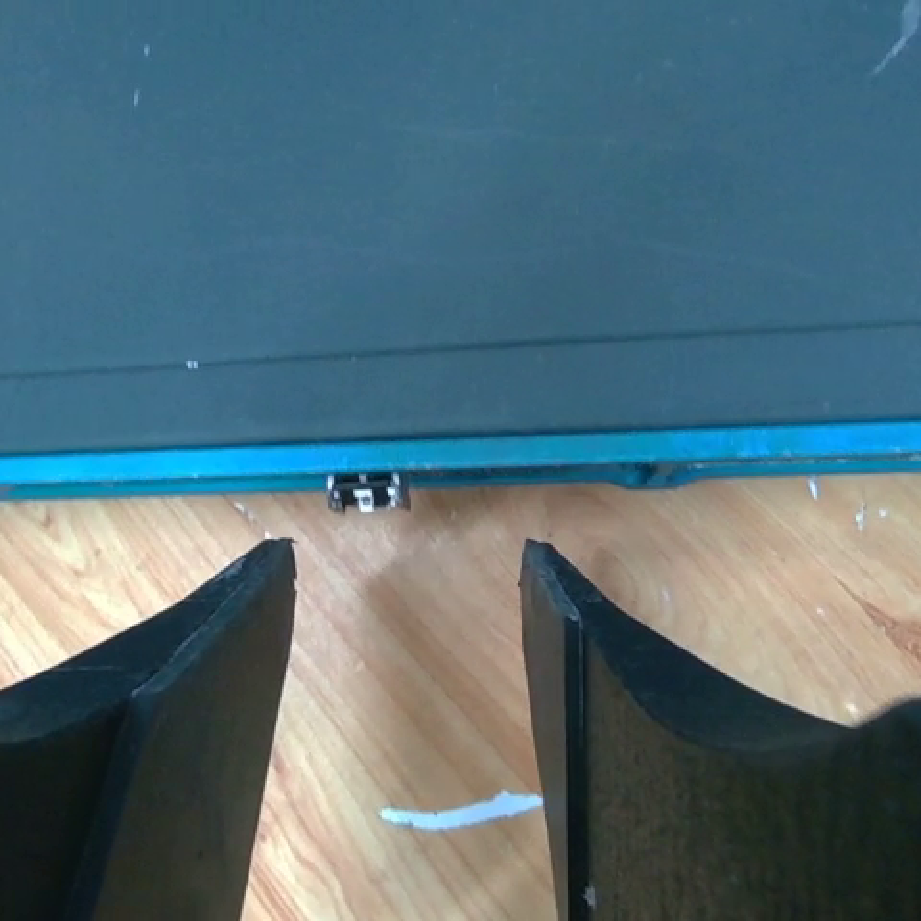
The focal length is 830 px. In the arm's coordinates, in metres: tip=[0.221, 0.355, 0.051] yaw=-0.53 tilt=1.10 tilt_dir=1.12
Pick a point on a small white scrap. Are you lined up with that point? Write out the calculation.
Small white scrap: pixel (461, 818)
Where the gripper would land if it went straight down: (433, 578)
Error right in the image: about 0.005 m
Error up in the image: about -0.049 m
Image right, in the arm's axes = (cos(yaw), sin(yaw)) = (cos(-0.53), sin(-0.53)) = (0.863, -0.506)
Image up, in the arm's axes = (-sin(yaw), cos(yaw)) = (0.506, 0.863)
Move = error right * image right + error up * image up = 0.005 * (0.863, -0.506) + (-0.049) * (0.506, 0.863) = (-0.020, -0.045) m
Goal = tip + move = (0.221, 0.355) + (-0.020, -0.045) = (0.201, 0.310) m
Length of the move = sqrt((-0.020)^2 + (-0.045)^2) = 0.049 m
Lined up (within 0.02 m)? 0.049 >= 0.02, so no
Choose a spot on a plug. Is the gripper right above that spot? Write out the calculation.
Plug: pixel (367, 492)
Where the gripper would land if it went straight down: (433, 578)
Error right in the image: about -0.007 m
Error up in the image: about 0.013 m
Image right, in the arm's axes = (cos(yaw), sin(yaw)) = (cos(-0.53), sin(-0.53)) = (0.863, -0.506)
Image up, in the arm's axes = (-sin(yaw), cos(yaw)) = (0.506, 0.863)
Move = error right * image right + error up * image up = -0.007 * (0.863, -0.506) + 0.013 * (0.506, 0.863) = (0.001, 0.015) m
Goal = tip + move = (0.221, 0.355) + (0.001, 0.015) = (0.222, 0.370) m
Length of the move = sqrt(0.001^2 + 0.015^2) = 0.015 m
Lined up (within 0.02 m)? 0.015 < 0.02, so yes
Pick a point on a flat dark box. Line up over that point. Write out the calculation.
Flat dark box: pixel (438, 173)
Where the gripper would land if it went straight down: (433, 578)
Error right in the image: about 0.008 m
Error up in the image: about 0.070 m
Image right, in the arm's axes = (cos(yaw), sin(yaw)) = (cos(-0.53), sin(-0.53)) = (0.863, -0.506)
Image up, in the arm's axes = (-sin(yaw), cos(yaw)) = (0.506, 0.863)
Move = error right * image right + error up * image up = 0.008 * (0.863, -0.506) + 0.070 * (0.506, 0.863) = (0.042, 0.056) m
Goal = tip + move = (0.221, 0.355) + (0.042, 0.056) = (0.263, 0.411) m
Length of the move = sqrt(0.042^2 + 0.056^2) = 0.070 m
Already lined up (within 0.02 m)? 0.070 >= 0.02, so no
